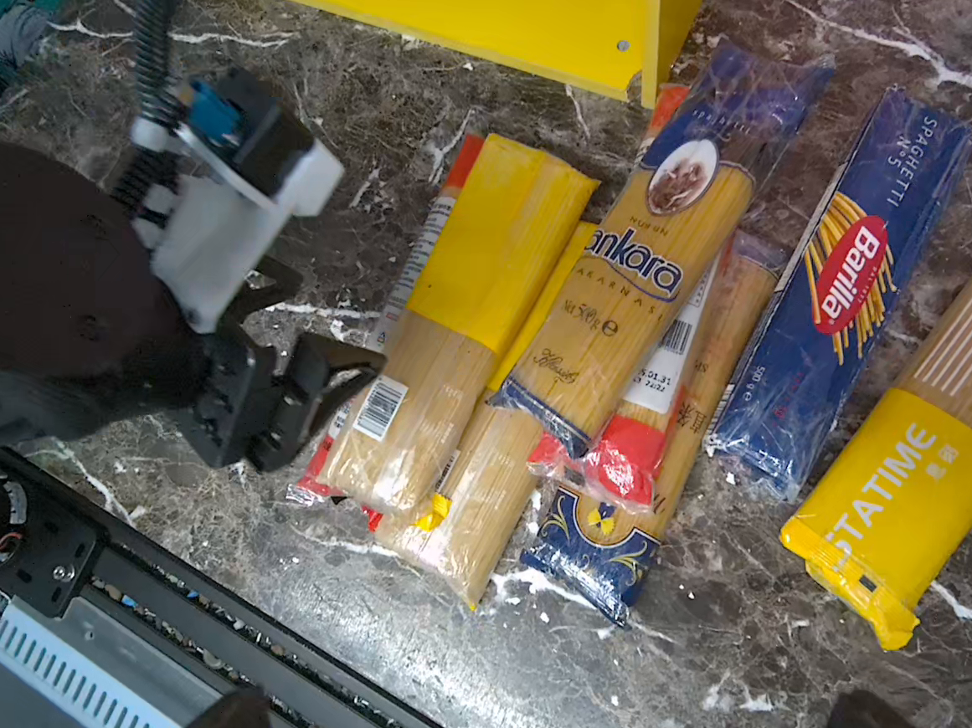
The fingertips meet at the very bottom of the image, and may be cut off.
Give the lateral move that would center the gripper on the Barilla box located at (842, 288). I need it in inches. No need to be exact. Looks like 8 in to the right.
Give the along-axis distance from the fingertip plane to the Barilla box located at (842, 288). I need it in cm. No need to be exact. Approx. 29 cm.
